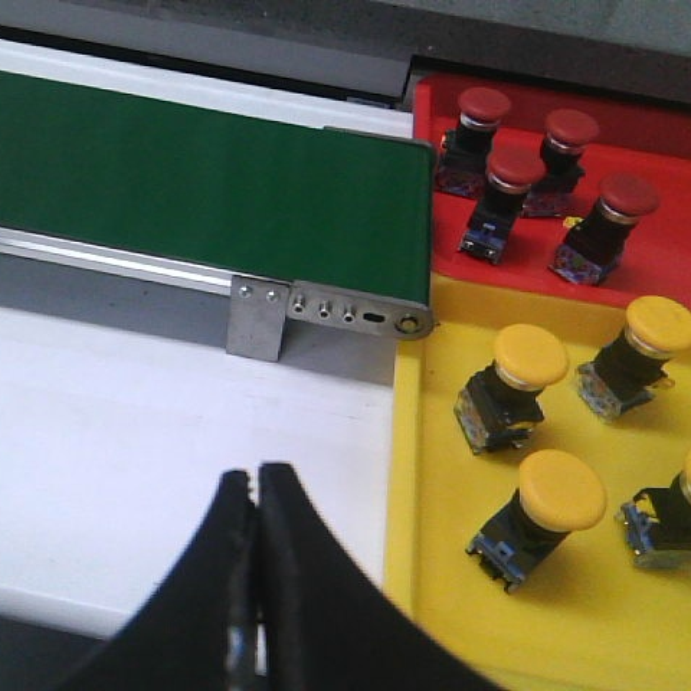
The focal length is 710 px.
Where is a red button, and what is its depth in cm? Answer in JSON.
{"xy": [626, 193], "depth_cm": 44.8}
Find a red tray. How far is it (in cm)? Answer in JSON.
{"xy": [662, 144], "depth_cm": 61.1}
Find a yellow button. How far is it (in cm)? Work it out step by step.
Position in the image: (563, 495)
Edges: (520, 490), (603, 490)
Apparent size = 603 - 520 = 83 px
True size ≈ 3.6 cm
Distance from the camera = focal length · true size / apparent size = 710 · 3.6 / 83 = 30.8 cm
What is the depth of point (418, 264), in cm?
40.7
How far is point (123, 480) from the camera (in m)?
0.381
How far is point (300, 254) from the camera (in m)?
0.404
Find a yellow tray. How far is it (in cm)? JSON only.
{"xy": [592, 622], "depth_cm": 34.8}
